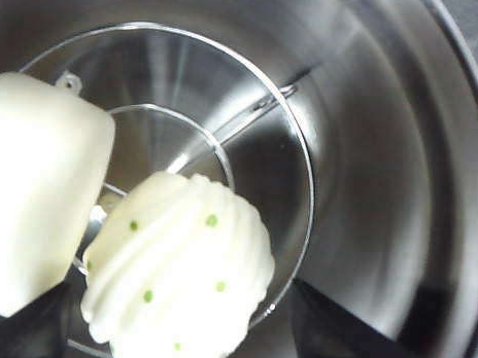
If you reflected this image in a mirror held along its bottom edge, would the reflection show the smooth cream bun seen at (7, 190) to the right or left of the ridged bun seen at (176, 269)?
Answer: left
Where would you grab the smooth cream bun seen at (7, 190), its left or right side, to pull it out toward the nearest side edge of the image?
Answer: left
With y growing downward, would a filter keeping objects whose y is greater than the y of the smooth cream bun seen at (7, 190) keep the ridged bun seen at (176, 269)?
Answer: yes
